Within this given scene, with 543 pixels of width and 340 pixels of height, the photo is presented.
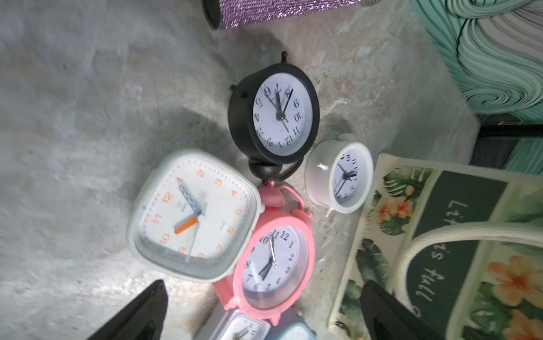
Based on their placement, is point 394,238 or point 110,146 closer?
point 110,146

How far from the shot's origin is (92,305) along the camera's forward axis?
0.157 metres

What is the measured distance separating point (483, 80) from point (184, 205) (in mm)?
689

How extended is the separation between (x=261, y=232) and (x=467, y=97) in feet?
2.212

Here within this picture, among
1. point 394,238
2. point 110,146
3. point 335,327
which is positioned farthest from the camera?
point 335,327

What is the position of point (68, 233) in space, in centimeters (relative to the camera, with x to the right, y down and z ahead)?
(-15.1, 4.4, 14.4)

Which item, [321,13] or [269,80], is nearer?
[269,80]

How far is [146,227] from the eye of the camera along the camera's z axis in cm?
14.3

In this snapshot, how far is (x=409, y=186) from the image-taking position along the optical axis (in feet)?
1.013

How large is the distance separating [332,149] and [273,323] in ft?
0.642

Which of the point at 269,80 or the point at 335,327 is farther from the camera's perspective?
the point at 335,327

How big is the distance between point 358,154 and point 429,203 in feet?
0.377

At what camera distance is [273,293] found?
8.98 inches

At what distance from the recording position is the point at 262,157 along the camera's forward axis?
19.4cm

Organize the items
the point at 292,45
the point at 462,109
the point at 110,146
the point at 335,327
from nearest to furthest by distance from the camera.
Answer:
the point at 110,146
the point at 292,45
the point at 335,327
the point at 462,109

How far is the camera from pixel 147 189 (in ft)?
0.466

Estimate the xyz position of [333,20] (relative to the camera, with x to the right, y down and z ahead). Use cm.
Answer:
(7.8, -17.7, 26.1)

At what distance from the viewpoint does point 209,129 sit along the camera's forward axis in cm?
19.2

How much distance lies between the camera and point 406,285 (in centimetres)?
25.7

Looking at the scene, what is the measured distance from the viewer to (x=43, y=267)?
138mm

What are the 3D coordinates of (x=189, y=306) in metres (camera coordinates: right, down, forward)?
(-0.086, 0.133, 0.206)

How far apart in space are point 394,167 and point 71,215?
0.406 metres

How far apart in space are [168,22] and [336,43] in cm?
20.4
